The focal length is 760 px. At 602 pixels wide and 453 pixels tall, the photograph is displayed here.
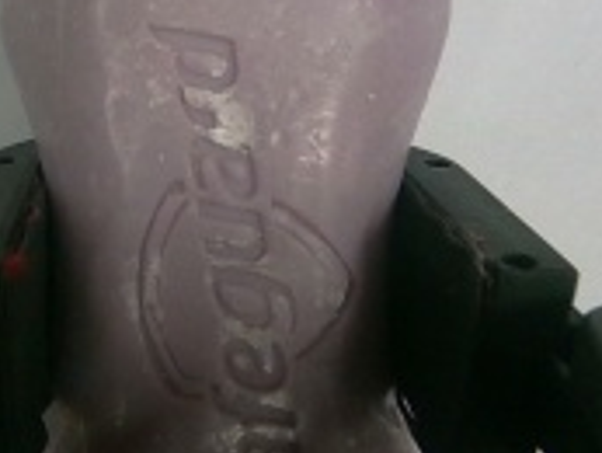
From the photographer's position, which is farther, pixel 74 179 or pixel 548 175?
pixel 548 175

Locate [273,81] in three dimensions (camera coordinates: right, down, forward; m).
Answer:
(-0.003, -0.014, 0.073)

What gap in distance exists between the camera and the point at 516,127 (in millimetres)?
145

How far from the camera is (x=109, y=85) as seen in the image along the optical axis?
0.07m

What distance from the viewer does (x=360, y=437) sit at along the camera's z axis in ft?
0.27

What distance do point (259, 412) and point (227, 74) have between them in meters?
0.03

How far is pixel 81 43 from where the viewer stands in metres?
0.07

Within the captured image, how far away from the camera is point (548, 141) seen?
0.481 ft

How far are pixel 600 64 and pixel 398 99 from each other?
0.08 m

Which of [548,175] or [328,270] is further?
[548,175]

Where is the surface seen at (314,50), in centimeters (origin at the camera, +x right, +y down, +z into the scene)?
(0.1, -1.7, 7.4)

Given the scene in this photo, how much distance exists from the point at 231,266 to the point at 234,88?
0.67 inches

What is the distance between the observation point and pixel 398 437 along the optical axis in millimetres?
87

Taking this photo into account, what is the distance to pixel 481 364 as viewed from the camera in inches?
2.99

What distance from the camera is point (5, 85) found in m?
0.12

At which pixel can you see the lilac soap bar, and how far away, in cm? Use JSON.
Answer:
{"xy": [224, 266], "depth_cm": 7.3}

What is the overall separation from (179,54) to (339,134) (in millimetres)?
18
